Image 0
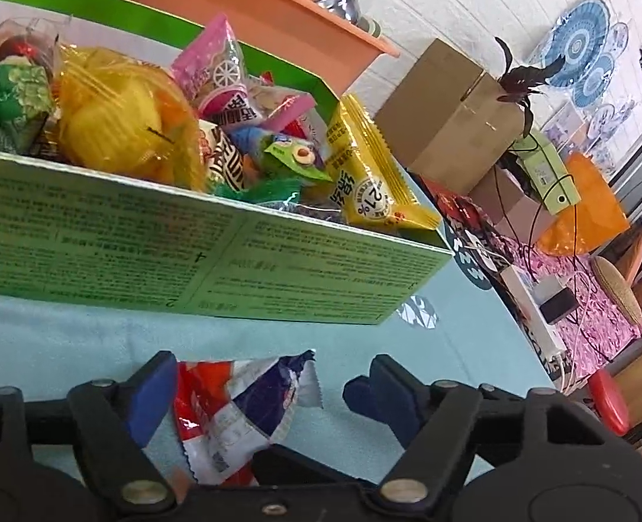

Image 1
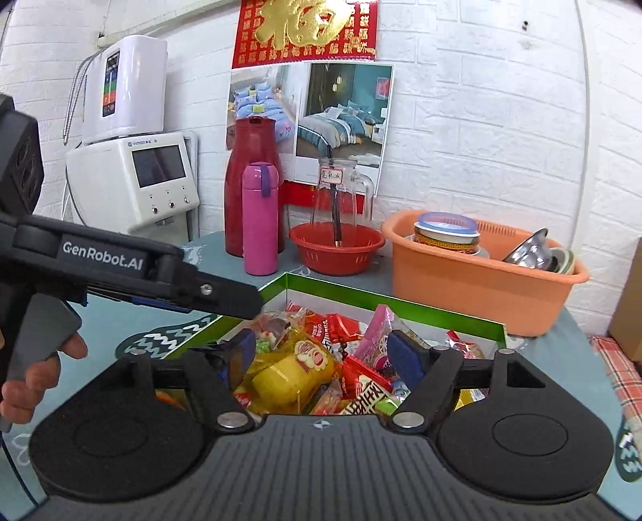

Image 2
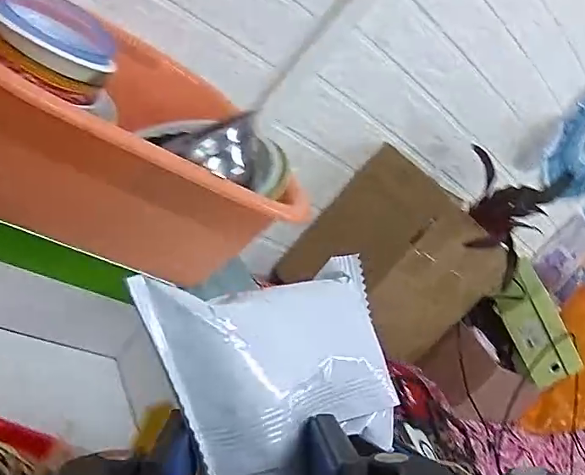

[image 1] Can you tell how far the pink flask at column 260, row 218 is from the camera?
0.470m

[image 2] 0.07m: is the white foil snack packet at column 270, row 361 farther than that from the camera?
yes

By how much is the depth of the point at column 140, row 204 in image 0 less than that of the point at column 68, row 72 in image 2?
0.253m

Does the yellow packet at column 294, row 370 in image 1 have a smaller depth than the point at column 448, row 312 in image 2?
yes

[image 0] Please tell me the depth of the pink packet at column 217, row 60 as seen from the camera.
0.212m

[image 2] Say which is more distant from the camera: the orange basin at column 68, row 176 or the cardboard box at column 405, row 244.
the cardboard box

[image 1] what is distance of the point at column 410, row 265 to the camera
0.372m

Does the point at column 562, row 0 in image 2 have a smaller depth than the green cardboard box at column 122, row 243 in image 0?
no

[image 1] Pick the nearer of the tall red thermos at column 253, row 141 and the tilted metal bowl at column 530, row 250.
the tilted metal bowl

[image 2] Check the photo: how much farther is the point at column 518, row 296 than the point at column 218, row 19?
0.356m

